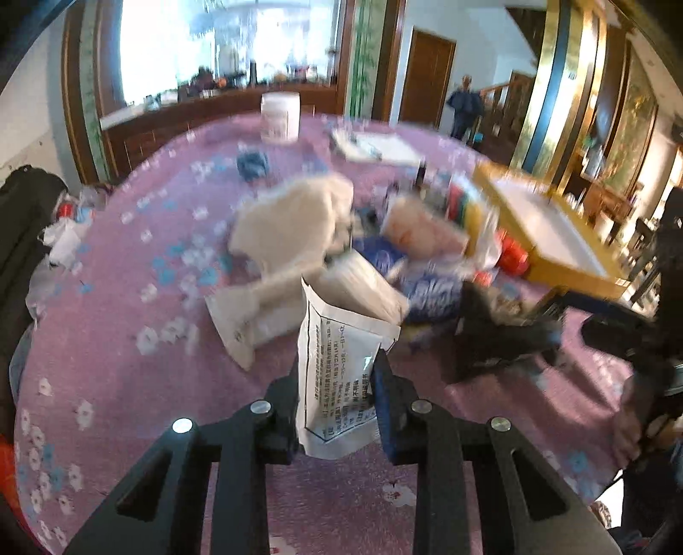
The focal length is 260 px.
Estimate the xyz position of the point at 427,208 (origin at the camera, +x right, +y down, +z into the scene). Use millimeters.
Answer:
(79, -73, 223)

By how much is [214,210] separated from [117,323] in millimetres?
189

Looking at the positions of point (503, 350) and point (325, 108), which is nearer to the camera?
point (503, 350)

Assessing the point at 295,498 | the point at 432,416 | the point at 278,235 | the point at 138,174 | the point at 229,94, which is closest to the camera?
the point at 432,416

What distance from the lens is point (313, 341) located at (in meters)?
0.107

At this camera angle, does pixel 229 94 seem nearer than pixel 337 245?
No

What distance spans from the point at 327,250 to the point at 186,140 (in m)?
0.535

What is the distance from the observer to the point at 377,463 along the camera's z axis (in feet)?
0.428

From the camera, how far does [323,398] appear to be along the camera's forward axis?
0.102 meters

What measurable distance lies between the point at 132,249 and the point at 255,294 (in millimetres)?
211

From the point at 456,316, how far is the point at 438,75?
18.026 ft

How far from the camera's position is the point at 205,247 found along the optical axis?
0.824 feet

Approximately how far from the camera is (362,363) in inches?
4.36

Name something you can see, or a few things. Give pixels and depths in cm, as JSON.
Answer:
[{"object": "white printed packet", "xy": [340, 380], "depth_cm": 10.6}, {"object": "purple flowered worktop", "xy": [128, 308], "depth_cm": 18.7}]

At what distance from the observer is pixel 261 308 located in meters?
0.174

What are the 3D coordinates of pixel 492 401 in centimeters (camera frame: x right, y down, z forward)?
(11.4, 8.6, 16.1)

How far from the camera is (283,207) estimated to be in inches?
8.23

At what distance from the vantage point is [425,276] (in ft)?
0.613
